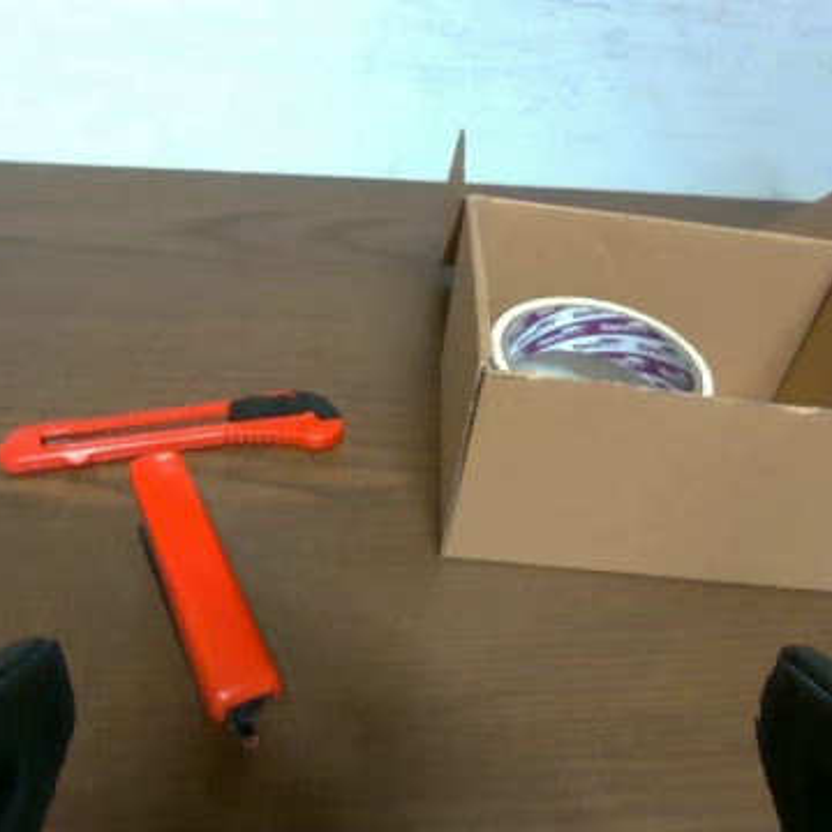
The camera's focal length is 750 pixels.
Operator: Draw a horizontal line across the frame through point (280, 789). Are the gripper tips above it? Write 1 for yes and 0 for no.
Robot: 1
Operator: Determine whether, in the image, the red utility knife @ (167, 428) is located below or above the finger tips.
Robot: above
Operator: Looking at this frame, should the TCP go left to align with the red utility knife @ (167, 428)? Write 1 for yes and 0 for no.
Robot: 1
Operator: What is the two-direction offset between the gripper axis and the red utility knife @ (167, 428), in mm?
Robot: 111 mm to the left / 83 mm down
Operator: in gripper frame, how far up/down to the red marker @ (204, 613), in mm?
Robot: 87 mm down
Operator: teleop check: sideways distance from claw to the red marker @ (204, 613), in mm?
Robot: 65 mm to the left
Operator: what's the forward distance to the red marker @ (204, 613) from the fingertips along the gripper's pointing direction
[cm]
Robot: 11.3 cm
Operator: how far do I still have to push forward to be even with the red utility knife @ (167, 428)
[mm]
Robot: 233 mm
